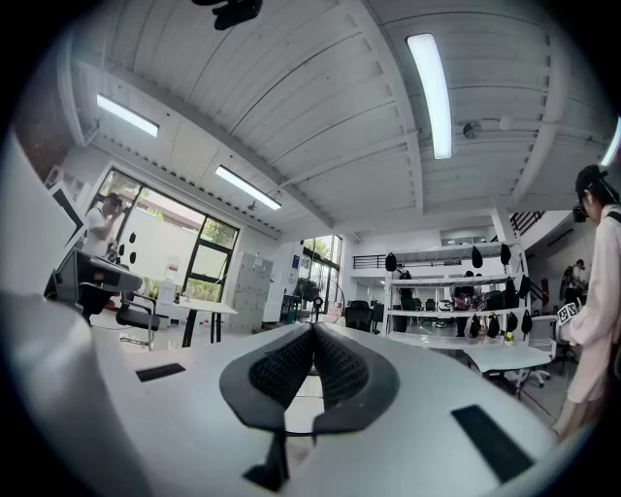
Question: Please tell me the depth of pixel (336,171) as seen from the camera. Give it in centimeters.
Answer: 221.6

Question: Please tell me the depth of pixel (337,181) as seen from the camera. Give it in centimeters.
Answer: 242.7

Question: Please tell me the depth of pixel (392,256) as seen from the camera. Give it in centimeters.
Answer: 205.1

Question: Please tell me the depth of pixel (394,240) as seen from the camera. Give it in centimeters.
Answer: 760.8

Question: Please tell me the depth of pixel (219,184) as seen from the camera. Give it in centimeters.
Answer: 277.6

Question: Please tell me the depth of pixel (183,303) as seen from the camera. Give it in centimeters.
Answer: 143.5

